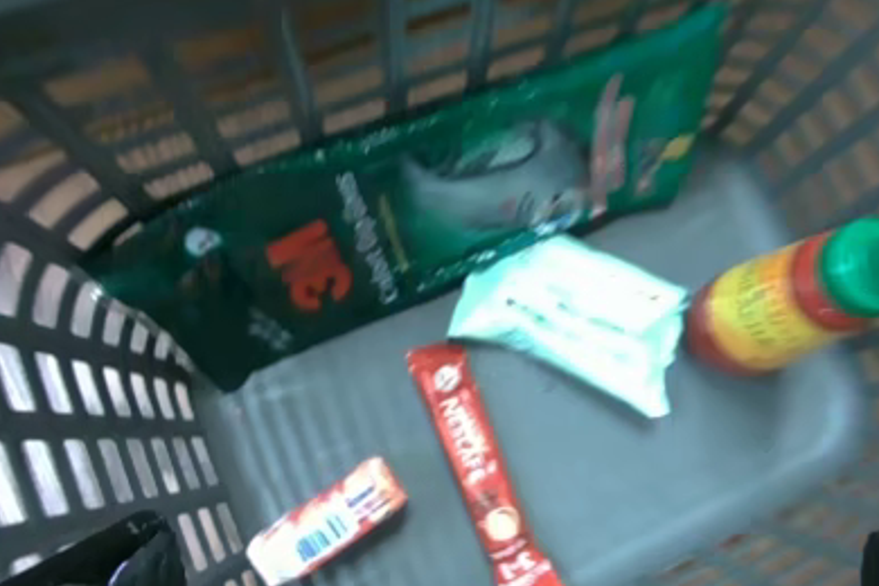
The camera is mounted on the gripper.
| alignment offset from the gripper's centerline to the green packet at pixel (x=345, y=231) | left by 8.7cm; down by 5.0cm |
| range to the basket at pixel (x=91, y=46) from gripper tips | 18.6cm |
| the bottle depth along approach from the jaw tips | 21.4cm |
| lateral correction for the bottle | right |
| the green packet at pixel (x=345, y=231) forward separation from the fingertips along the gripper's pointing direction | 24.2cm |
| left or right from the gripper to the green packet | left |
